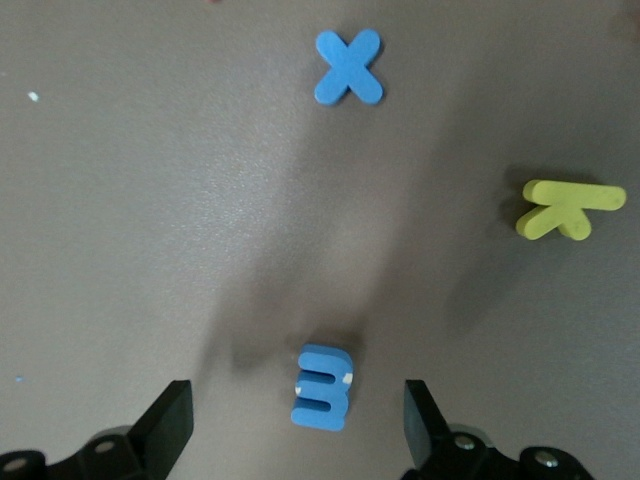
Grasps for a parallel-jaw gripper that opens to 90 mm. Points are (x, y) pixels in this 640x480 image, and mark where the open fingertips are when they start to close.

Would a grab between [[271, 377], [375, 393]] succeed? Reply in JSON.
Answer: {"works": true}

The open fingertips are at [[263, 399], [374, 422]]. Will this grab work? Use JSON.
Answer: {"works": true}

